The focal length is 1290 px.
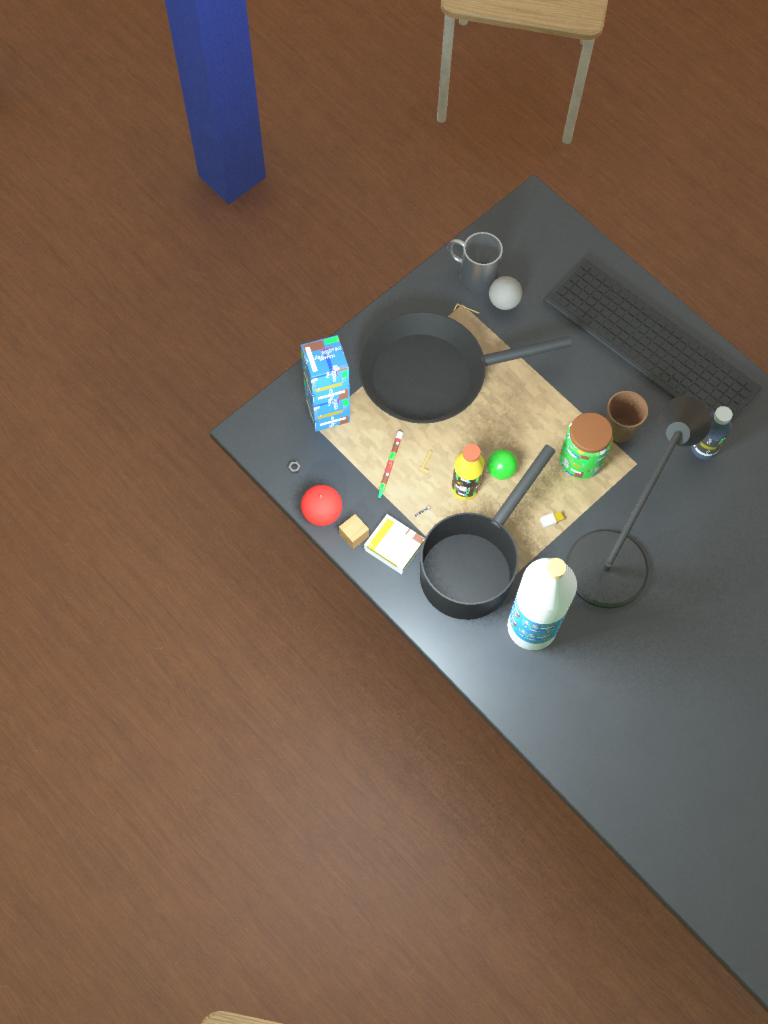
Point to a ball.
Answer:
[502,464]

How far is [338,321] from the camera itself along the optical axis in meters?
3.611

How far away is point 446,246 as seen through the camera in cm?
259.4

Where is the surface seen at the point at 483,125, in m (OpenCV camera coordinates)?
(0.298, -1.157, 3.872)

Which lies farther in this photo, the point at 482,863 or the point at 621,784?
the point at 482,863

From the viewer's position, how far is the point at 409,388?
2.468 m

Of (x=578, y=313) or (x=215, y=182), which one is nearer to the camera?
(x=578, y=313)

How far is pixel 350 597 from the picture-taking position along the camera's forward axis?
3305 mm

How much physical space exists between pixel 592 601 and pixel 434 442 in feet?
1.380

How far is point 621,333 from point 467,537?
52.1 cm

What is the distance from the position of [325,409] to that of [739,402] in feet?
2.578

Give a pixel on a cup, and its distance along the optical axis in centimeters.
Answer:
(626, 414), 243.4 centimeters

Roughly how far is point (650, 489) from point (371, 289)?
1666mm

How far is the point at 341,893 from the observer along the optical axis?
3030 millimetres

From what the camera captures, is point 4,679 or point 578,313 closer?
point 578,313

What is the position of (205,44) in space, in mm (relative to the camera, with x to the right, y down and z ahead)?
(-435, -1139, 3151)

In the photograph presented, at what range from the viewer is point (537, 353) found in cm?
244.4

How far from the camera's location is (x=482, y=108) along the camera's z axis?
3.896 meters

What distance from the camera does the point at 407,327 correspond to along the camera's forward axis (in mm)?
2499
